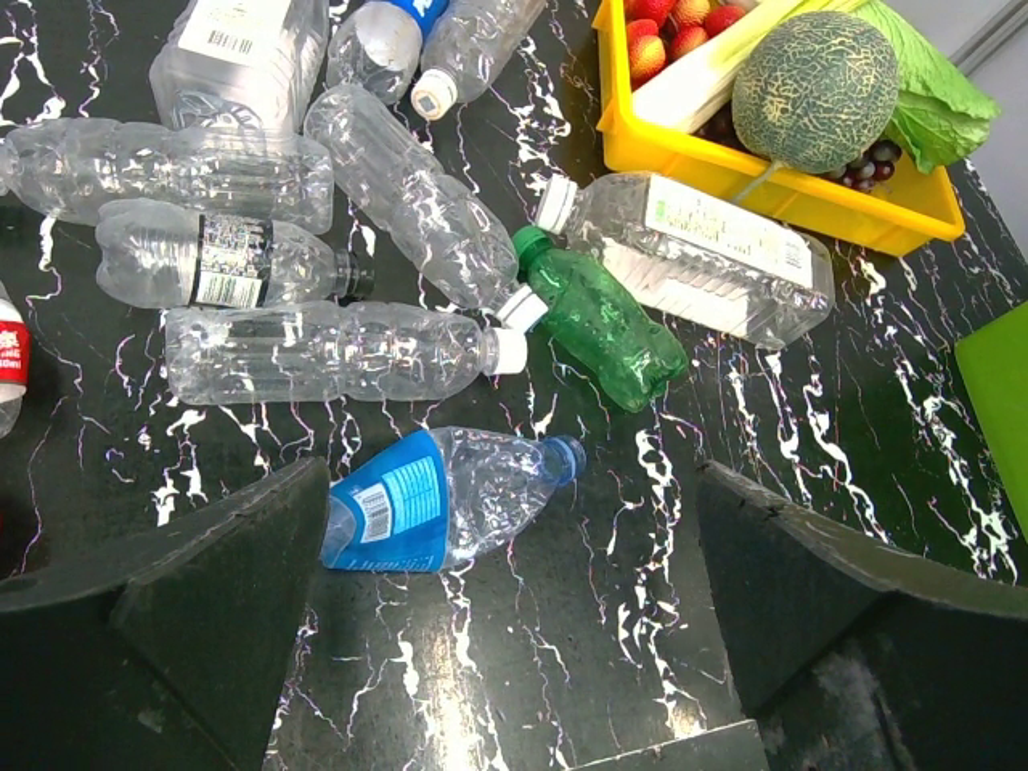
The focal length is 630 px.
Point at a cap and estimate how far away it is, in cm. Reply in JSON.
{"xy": [434, 95], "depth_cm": 47.9}
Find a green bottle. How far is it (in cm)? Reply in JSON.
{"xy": [595, 320], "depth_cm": 43.4}
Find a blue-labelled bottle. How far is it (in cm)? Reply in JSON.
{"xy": [440, 498], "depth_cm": 34.5}
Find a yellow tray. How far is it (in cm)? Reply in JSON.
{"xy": [922, 212], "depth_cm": 62.4}
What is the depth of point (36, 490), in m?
0.331
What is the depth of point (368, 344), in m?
0.365
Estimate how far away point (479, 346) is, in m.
0.402
